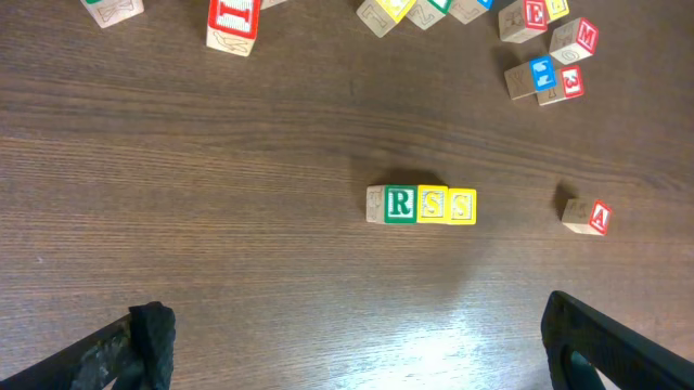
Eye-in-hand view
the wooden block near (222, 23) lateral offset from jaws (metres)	left by 0.080
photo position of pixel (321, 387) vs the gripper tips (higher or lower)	lower
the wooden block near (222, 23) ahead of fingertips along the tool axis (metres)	0.180
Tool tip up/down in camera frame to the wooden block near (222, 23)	up
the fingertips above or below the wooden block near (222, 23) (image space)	below
